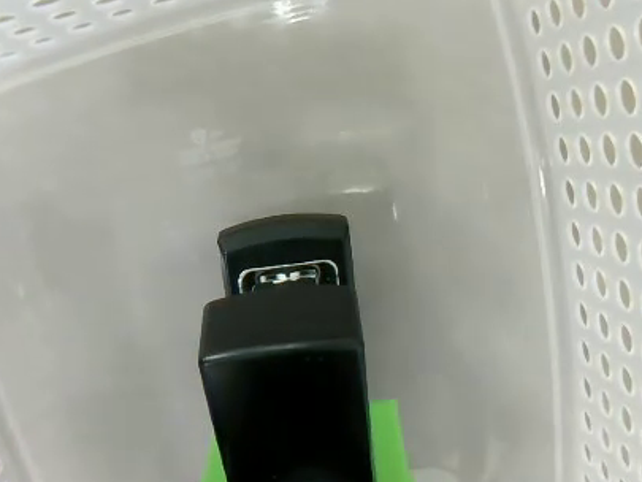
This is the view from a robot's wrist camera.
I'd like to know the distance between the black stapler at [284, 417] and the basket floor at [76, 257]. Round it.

10 centimetres

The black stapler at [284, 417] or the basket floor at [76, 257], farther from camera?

The basket floor

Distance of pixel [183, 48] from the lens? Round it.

15 centimetres

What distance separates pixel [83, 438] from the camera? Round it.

17 centimetres

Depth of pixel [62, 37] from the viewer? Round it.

14 centimetres

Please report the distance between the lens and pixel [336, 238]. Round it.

13 centimetres

